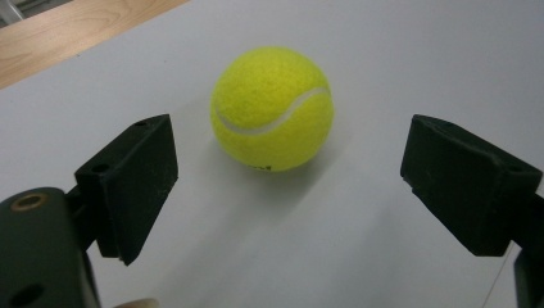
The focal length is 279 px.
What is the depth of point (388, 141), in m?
0.19
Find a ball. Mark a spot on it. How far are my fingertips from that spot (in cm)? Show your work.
Where the fingertips would meet: at (284, 141), depth ≈ 10.8 cm
Ball: at (274, 106), depth ≈ 12.2 cm
Forward = object depth - fingertip depth = 12.2 - 10.8 = 1.4 cm
Right of the fingertips ≈ -0.4 cm
Down from the fingertips ≈ -1.6 cm
Distance = √(forward² + right² + down²) = √(1.4² + (-0.4)² + (-1.6)²) = 2.2 cm
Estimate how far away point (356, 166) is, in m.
0.18
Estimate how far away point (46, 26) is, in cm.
25.5
